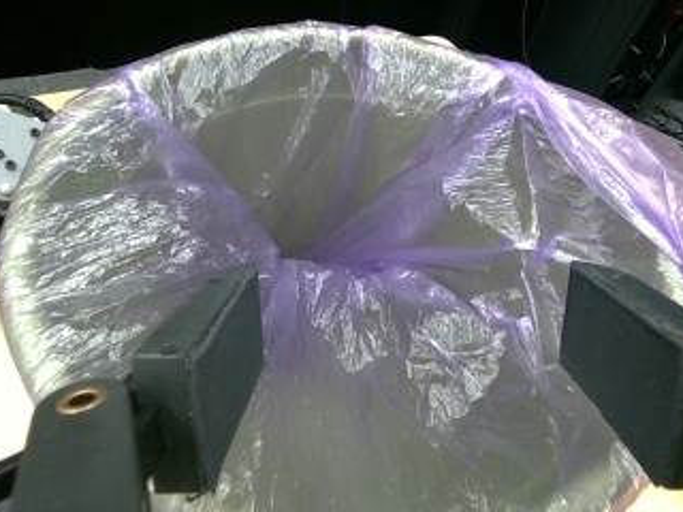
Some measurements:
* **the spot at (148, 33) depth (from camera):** 921 mm
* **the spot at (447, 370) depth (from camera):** 151 mm
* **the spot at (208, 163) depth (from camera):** 191 mm
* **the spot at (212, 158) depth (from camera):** 203 mm
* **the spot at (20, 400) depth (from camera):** 299 mm
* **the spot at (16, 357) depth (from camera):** 115 mm
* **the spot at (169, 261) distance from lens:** 147 mm
